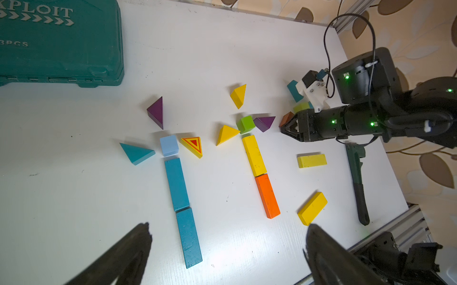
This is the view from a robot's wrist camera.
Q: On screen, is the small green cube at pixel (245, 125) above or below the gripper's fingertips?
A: above
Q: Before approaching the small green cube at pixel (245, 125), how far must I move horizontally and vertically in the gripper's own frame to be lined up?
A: right: 4.0 centimetres and down: 4.7 centimetres
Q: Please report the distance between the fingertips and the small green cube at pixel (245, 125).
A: approximately 29.2 centimetres
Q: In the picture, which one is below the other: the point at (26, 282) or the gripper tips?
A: the point at (26, 282)
